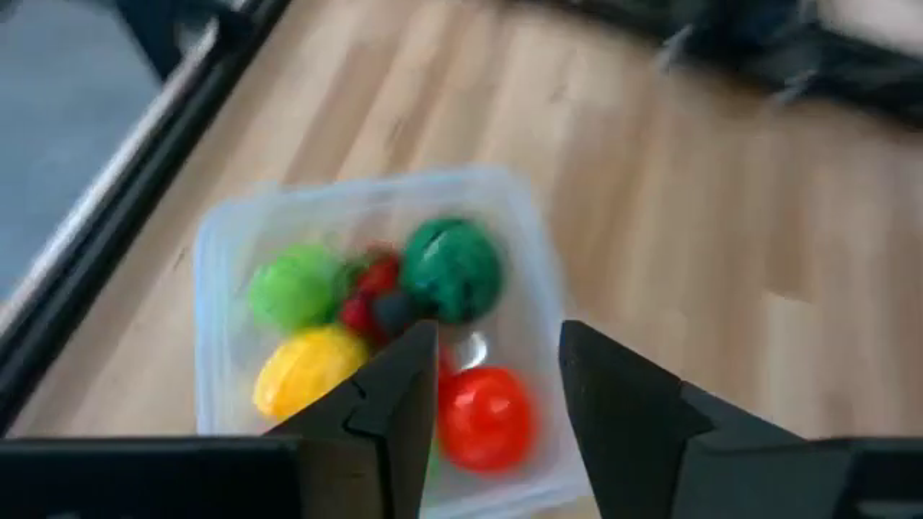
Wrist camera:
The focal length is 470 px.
Pushing the yellow lemon over toward the red tomato @ (485, 418): left or right, camera view? Format: JSON
Answer: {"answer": "right"}
Sliding the yellow lemon straight sideways out of the frame, which way is the shorter trip, left or right? Format: JSON
Answer: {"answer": "left"}
